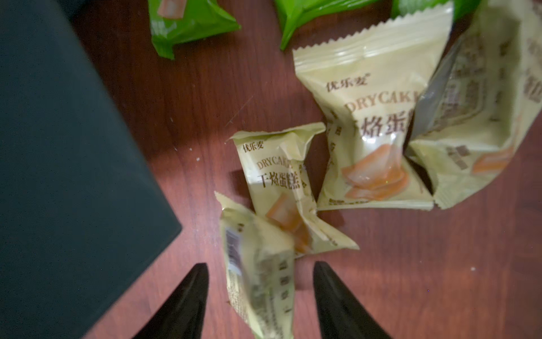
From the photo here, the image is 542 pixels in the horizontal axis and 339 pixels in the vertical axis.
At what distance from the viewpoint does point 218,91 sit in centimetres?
11.4

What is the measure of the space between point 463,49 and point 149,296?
238 mm

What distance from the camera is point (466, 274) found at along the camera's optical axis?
0.336ft

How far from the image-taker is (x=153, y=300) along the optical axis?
15.1cm

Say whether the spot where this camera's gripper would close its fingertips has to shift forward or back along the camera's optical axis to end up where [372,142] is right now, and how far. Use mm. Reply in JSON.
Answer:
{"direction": "back", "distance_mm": 26}

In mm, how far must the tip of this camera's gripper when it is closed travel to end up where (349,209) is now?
58

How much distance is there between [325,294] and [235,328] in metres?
0.095

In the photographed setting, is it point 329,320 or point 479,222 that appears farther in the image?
point 479,222

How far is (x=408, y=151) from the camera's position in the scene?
8.3cm

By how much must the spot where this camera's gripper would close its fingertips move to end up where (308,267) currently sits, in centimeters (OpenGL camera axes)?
(2.8, -0.8, -2.4)

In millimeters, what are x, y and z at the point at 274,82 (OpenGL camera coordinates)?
(6, 44, -107)

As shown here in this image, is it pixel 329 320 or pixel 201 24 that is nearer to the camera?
pixel 329 320

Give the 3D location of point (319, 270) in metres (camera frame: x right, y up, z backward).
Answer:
(0.026, -0.045, -0.089)

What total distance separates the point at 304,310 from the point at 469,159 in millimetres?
117

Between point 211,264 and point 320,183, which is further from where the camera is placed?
point 211,264

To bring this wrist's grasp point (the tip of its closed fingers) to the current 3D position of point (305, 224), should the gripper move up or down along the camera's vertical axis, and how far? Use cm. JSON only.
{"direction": "up", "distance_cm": 2.6}

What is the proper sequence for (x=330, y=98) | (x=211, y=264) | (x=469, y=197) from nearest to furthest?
1. (x=330, y=98)
2. (x=469, y=197)
3. (x=211, y=264)

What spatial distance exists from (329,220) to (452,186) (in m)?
0.057

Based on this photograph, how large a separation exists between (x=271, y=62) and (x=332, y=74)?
0.150 feet

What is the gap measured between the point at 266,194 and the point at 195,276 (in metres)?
0.046

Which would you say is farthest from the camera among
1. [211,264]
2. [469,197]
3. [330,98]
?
[211,264]

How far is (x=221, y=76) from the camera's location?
112 millimetres

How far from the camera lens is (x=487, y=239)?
0.098m

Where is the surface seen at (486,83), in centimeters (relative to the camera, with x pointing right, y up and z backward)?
(8.8, 3.1, -7.4)

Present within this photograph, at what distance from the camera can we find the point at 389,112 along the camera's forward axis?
6.6cm

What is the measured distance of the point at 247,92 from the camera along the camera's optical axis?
0.111 metres

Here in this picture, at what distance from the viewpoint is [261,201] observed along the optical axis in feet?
0.324
